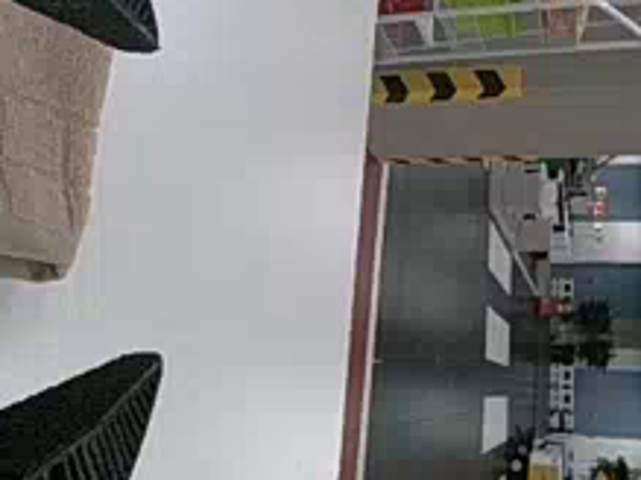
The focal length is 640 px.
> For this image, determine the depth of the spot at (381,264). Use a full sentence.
The image puts the spot at (381,264) at a depth of 3.42m.
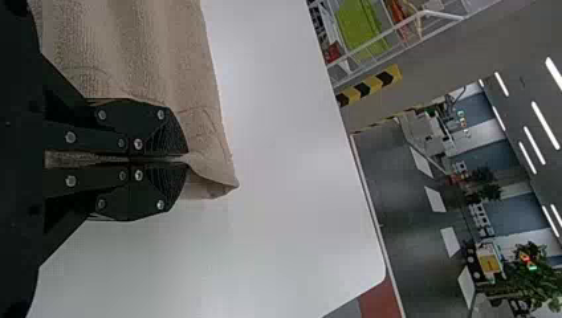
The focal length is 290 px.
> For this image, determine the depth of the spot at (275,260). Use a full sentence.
The image puts the spot at (275,260) at a depth of 0.32m.
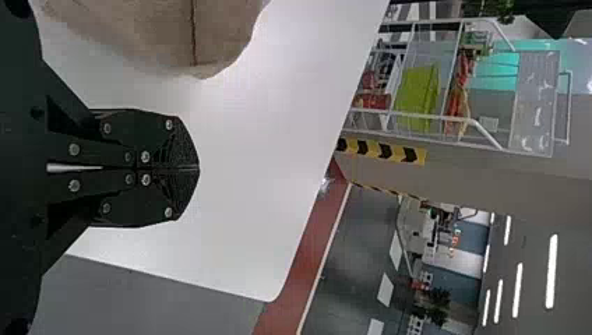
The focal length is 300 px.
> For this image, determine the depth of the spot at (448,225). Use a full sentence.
The image puts the spot at (448,225) at a depth of 10.73m.
